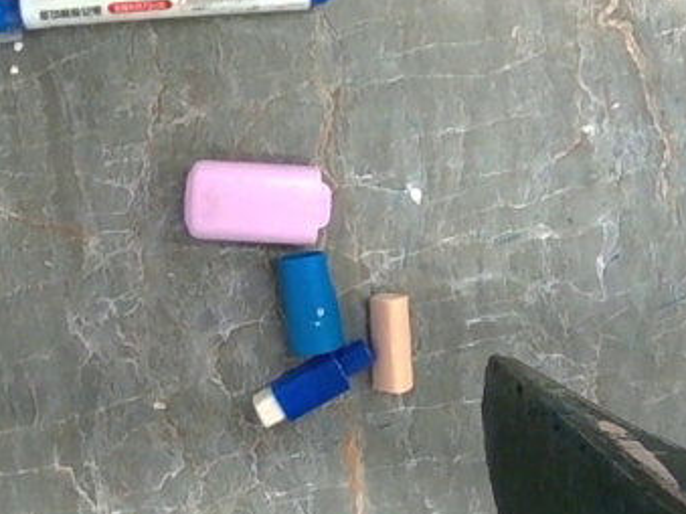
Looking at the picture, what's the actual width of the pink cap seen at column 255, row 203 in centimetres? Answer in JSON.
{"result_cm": 2.3}
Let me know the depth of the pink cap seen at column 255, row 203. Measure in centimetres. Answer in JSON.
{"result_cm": 25.9}
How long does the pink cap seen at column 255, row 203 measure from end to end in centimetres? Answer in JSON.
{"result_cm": 4.3}
